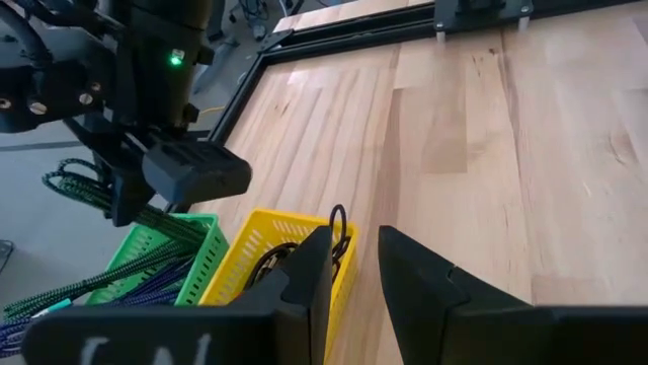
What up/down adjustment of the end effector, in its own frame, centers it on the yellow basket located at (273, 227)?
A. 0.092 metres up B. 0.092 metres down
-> B
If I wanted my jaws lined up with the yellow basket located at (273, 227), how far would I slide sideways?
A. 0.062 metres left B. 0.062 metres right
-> A
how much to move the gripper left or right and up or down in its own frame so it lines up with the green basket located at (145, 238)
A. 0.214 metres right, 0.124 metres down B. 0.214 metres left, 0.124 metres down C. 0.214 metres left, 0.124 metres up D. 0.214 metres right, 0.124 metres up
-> B
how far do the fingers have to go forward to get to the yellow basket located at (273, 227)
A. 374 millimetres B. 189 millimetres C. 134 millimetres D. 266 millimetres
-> B
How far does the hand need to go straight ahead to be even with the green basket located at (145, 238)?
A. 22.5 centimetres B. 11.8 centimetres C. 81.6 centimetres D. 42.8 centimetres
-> A
